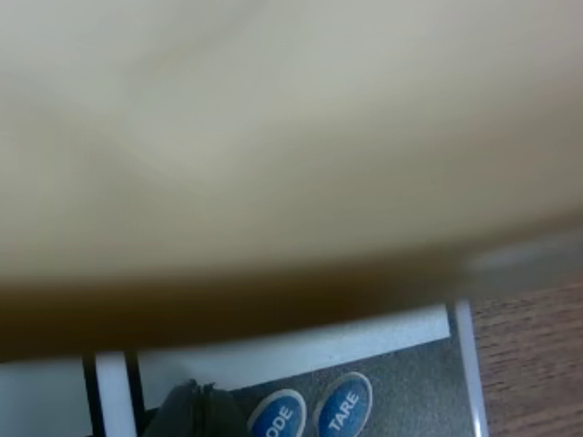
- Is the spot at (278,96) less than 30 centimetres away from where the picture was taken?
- Yep
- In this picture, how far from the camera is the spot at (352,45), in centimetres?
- 15.2 centimetres
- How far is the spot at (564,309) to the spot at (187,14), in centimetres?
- 12.6 centimetres
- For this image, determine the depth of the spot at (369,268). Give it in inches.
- 5.6 inches
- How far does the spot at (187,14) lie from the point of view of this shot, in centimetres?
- 13.2 centimetres
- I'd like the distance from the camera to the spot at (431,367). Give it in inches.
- 4.7 inches
